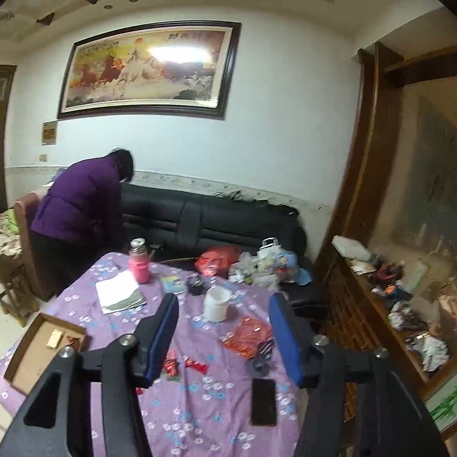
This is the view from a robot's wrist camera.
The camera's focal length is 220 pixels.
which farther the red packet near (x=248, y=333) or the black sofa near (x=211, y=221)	black sofa
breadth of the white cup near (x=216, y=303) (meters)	0.09
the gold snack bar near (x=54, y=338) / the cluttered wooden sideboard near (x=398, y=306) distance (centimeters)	139
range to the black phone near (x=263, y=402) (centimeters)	47
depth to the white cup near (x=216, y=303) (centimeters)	71
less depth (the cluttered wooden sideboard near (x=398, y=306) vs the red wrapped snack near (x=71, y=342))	red wrapped snack
